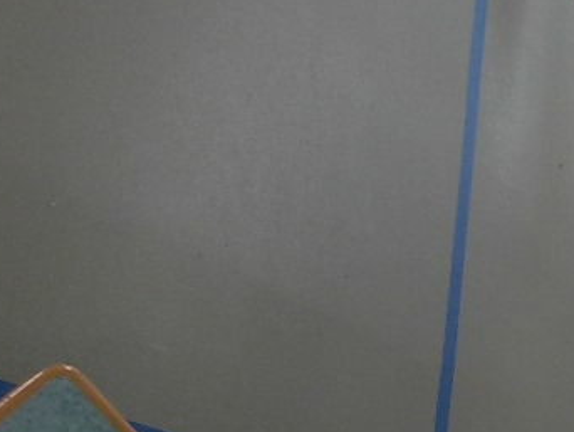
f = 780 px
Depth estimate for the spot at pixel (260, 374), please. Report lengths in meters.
0.345m
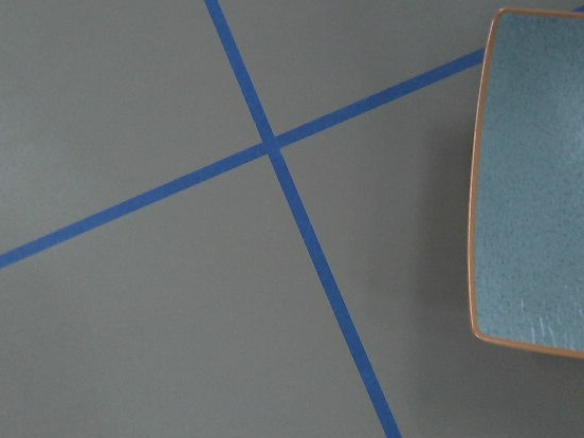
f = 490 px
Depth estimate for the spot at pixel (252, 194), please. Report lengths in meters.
0.372m
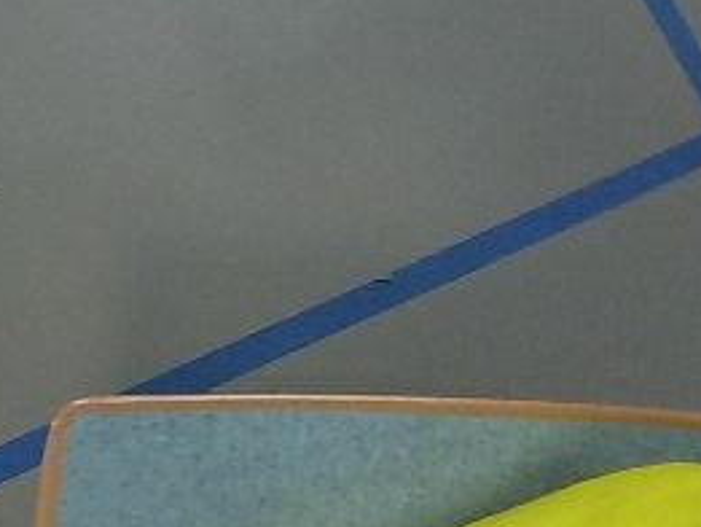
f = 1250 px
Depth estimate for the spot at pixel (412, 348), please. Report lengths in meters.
0.390m
